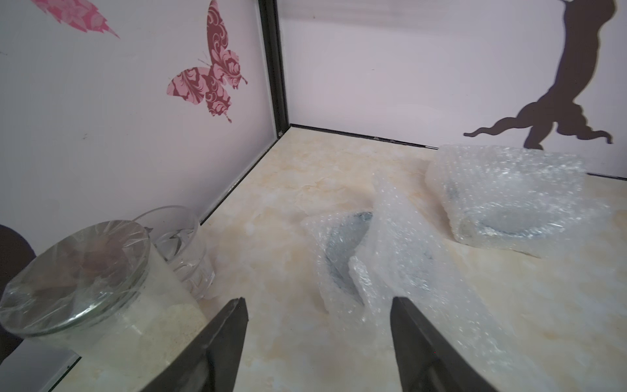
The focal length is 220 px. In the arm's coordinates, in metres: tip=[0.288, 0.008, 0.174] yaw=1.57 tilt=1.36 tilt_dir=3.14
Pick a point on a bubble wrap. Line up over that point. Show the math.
Bubble wrap: at (508, 192)
Spot straight below the gripper: below the image
Gap right in the image ≈ 0.240 m
Gap up in the image ≈ 0.165 m
Image right, in the arm's axes = (cos(yaw), sin(yaw)) = (cos(1.57), sin(1.57)) = (0.001, 1.000)
Image up, in the arm's axes = (-sin(yaw), cos(yaw)) = (-1.000, 0.001)
Move = gap right · image right + gap up · image up = 0.240 · (0.001, 1.000) + 0.165 · (-1.000, 0.001) = (-0.165, 0.240) m
New position = tip + move = (0.288, 0.008) + (-0.165, 0.240) = (0.123, 0.248) m
Length of the move = √((-0.165)² + 0.240²) = 0.291 m
Already lined up (within 0.02 m)? 0.291 ≥ 0.02, so no
